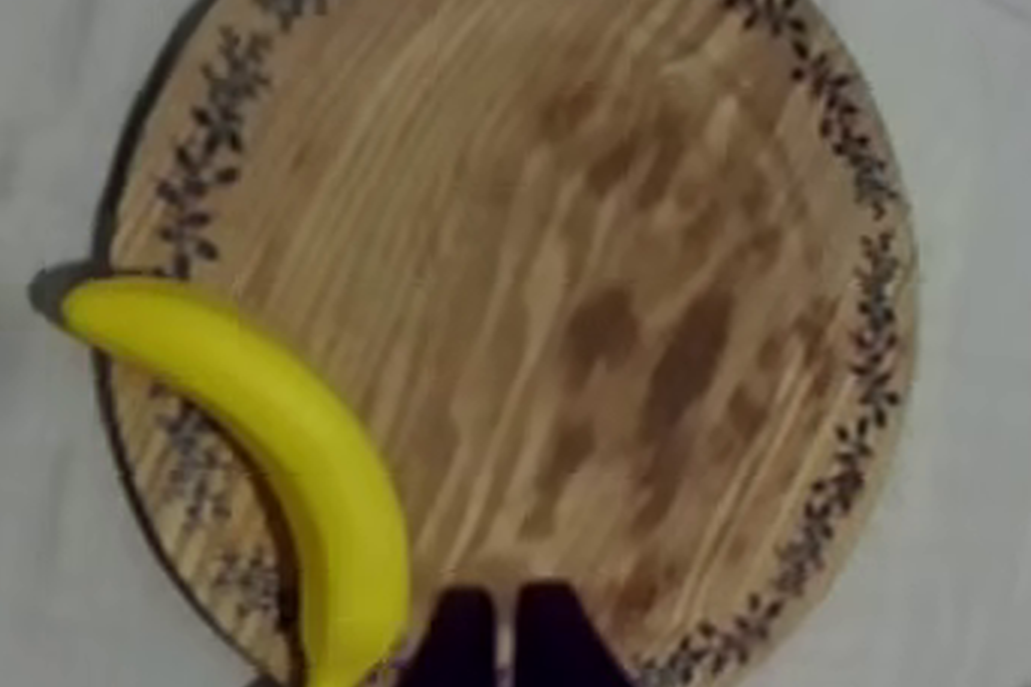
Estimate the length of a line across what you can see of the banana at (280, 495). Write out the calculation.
Real span ≈ 13.6 cm
Endpoints: (161, 282), (375, 666)
Span in the image = √((375 − 161)² + (666 − 282)²) = 440 px
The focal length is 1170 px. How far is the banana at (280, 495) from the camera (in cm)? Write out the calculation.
Depth = focal length × real span ÷ span in the image = 1170 × 13.6 ÷ 440 = 36.2 cm
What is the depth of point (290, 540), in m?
0.358
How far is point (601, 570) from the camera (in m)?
0.414
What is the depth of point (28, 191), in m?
0.344
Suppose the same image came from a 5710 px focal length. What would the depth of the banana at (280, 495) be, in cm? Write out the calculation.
Depth = focal length × real span ÷ span in the image = 5710 × 13.6 ÷ 440 = 176.5 cm
